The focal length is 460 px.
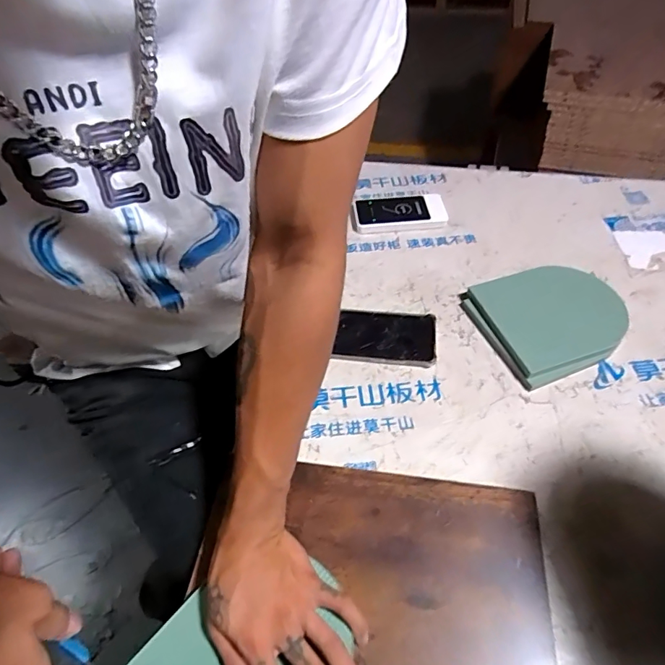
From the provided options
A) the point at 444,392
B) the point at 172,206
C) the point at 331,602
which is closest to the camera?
the point at 172,206

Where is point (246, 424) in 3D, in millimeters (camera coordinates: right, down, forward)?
(-69, 74, 369)

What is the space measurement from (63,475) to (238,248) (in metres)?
1.428

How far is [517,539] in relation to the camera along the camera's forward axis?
0.436 metres

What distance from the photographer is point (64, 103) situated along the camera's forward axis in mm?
203

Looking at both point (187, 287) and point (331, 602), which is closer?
point (187, 287)

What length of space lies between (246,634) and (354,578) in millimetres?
110

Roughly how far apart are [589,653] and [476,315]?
36.2 cm

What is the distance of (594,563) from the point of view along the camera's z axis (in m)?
0.413

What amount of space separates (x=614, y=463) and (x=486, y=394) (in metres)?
0.144

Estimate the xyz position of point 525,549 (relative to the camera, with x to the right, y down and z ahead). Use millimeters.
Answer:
(182, 205, 431)

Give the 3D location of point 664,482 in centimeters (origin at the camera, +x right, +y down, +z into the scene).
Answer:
(33.7, 15.2, 46.4)

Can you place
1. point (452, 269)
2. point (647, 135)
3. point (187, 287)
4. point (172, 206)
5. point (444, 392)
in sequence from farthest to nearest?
point (647, 135) → point (452, 269) → point (444, 392) → point (187, 287) → point (172, 206)

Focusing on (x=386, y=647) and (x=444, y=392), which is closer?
(x=386, y=647)

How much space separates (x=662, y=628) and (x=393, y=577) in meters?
0.218

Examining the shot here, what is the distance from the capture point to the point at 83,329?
372 millimetres

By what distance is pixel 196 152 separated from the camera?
0.230 m

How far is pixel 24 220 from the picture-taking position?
0.237 m

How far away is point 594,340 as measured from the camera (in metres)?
0.555

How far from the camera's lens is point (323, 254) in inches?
12.79

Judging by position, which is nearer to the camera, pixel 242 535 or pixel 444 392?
pixel 242 535

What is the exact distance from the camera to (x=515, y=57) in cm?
151.5

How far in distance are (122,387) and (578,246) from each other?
2.111 feet
